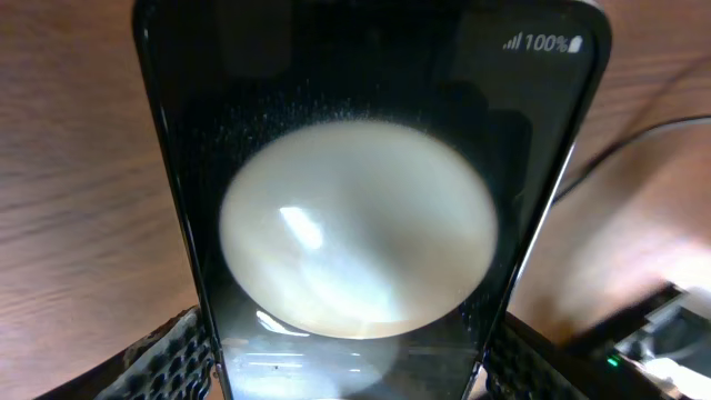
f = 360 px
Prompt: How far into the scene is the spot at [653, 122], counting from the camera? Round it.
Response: Relative to the camera, the spot at [653, 122] sits at a depth of 26 centimetres.

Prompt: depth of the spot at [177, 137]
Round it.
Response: The estimated depth of the spot at [177, 137] from the camera is 7 centimetres.

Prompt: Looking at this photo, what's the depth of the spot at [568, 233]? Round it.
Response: The spot at [568, 233] is at a depth of 29 centimetres.

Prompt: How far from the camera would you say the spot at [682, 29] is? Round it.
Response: The estimated depth of the spot at [682, 29] from the camera is 22 centimetres.

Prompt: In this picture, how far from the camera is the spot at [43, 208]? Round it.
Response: The spot at [43, 208] appears at a camera distance of 12 centimetres.

